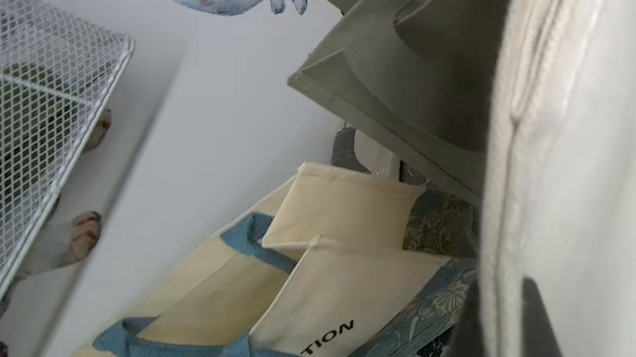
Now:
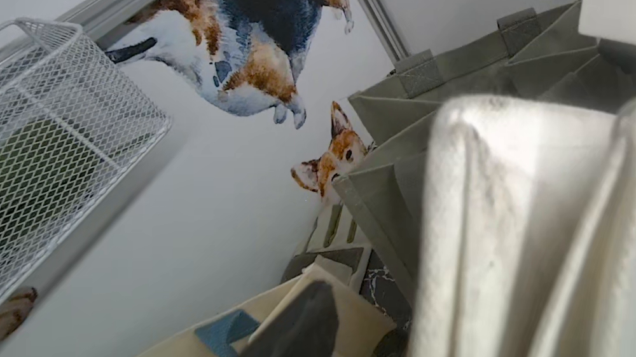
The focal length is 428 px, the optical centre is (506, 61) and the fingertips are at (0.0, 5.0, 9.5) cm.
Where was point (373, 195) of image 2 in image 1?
[342, 84]
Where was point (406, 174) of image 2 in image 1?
[361, 57]
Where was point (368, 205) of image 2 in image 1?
[341, 95]
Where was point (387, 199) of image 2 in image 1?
[356, 86]
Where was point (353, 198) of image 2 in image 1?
[319, 92]
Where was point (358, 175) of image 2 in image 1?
[312, 67]
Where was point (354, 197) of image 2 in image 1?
[320, 91]
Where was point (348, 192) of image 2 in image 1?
[310, 88]
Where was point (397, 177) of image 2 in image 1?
[351, 64]
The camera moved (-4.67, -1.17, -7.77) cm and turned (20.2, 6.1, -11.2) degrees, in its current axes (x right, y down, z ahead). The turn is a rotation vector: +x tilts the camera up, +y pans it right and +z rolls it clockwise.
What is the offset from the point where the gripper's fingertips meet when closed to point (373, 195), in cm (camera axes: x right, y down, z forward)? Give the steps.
Same point in image 1: (342, 84)
Lens distortion: small
With the camera's turn undone = (342, 84) rotated by (-20.2, -6.1, 11.2) degrees = (255, 207)
Shift in x = 255 - 373 = -118 px
Pixels from centre = 255 - 506 = -251 px
Depth = (focal length × move right - pixels from centre × move ahead) / shift = (428 × (-4.67) - (-251) × (-7.77)) / (-118) = (-1998.76 - 1950.27) / (-118) = -3949.03 / (-118) = 33.5 cm
Right of the camera ≈ -10.4 cm
Down from the camera ≈ 9.8 cm
From the fingertips = (right, down, depth) - fingertips = (-10.4, 9.8, 33.5) - (0.0, 5.0, 9.5) = (-10.4, 4.8, 24.0) cm
Would closing now pinch that exact spot? no
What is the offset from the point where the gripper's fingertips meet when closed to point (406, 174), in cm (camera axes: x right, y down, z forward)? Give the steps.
Same point in image 1: (361, 57)
Lens distortion: small
With the camera's turn undone = (361, 57) rotated by (-20.2, -6.1, 11.2) degrees = (287, 180)
Shift in x = 287 - 406 = -119 px
Pixels from centre = 287 - 506 = -219 px
Depth = (focal length × move right - pixels from centre × move ahead) / shift = (428 × (-4.67) - (-219) × (-7.77)) / (-119) = (-1998.76 - 1701.63) / (-119) = -3700.39 / (-119) = 31.1 cm
Right of the camera ≈ -7.2 cm
Down from the camera ≈ 7.7 cm
From the fingertips = (right, down, depth) - fingertips = (-7.2, 7.7, 31.1) - (0.0, 5.0, 9.5) = (-7.2, 2.7, 21.6) cm
Would closing now pinch that exact spot? no
